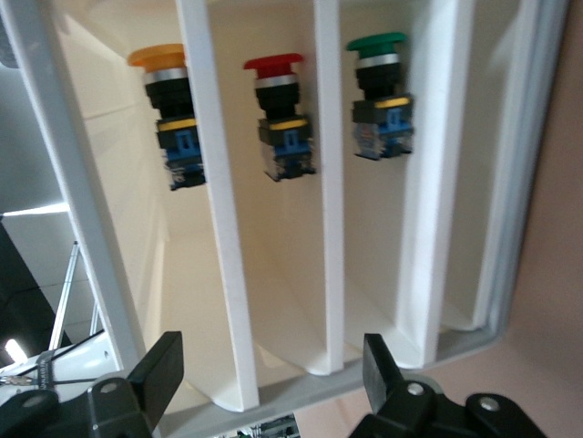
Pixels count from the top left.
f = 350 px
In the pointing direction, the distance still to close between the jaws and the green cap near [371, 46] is 3 in.
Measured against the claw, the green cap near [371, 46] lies right.
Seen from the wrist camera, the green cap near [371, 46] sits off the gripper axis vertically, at 7 in up.
